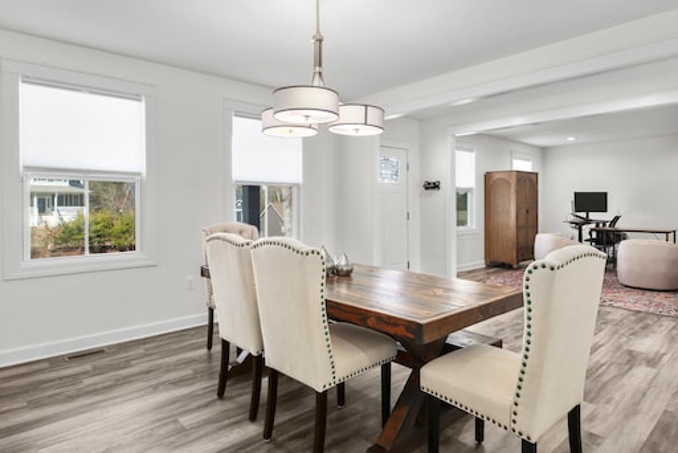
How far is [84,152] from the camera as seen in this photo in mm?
3739

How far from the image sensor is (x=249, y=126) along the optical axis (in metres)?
4.74

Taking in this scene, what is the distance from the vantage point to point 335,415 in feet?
8.33

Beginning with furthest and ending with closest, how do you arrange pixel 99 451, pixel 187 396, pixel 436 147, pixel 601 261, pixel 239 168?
pixel 436 147, pixel 239 168, pixel 187 396, pixel 99 451, pixel 601 261

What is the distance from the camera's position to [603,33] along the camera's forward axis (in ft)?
9.86

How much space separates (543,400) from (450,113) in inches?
200

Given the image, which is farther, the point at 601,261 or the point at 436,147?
the point at 436,147

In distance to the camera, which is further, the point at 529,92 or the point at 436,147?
the point at 436,147

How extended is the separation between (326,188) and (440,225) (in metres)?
2.00

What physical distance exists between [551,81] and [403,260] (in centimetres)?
365

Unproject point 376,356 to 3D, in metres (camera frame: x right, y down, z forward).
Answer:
(0.20, 0.67, 2.20)

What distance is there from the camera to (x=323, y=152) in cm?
531

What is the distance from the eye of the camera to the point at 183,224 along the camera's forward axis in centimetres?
429

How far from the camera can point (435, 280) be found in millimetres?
2706

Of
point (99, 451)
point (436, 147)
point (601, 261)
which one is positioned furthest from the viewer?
point (436, 147)

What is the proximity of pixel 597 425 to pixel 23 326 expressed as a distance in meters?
4.11

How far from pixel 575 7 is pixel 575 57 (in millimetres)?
602

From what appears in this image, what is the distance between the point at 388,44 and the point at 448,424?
2.83 meters

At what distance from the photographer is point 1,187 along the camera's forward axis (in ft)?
11.1

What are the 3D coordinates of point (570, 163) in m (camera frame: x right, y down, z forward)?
(5.19, -1.41, 9.00)

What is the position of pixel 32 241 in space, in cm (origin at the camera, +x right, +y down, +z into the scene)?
(-248, 11, 363)

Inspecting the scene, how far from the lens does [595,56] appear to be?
3058 mm

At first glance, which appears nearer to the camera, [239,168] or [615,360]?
[615,360]
